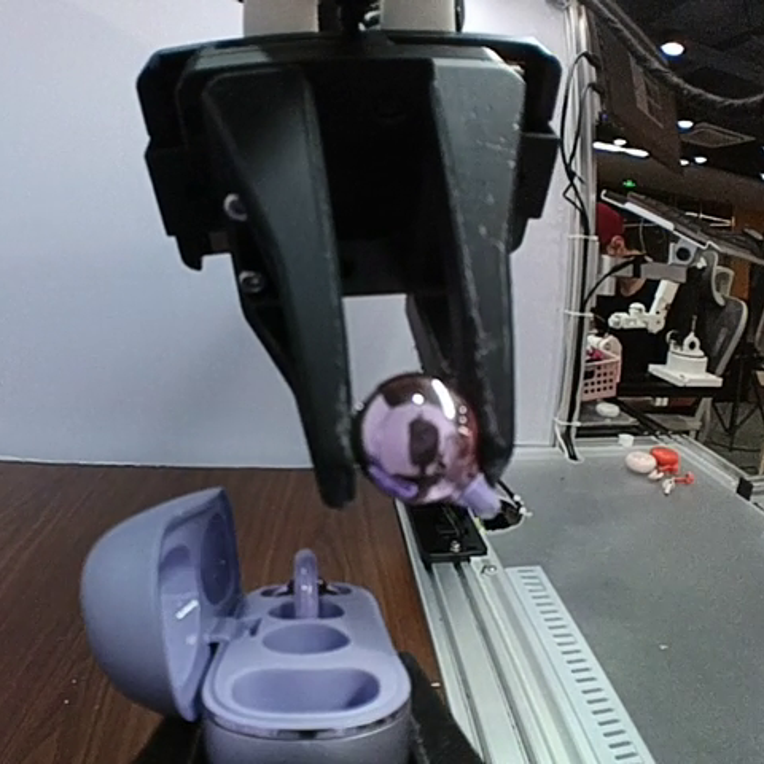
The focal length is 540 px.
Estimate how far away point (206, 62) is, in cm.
9.3
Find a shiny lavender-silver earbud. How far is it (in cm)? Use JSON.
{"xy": [414, 428], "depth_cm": 6.9}
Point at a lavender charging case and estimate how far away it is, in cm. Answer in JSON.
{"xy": [287, 675], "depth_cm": 6.4}
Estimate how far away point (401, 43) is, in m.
0.10
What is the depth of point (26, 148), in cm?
70.7
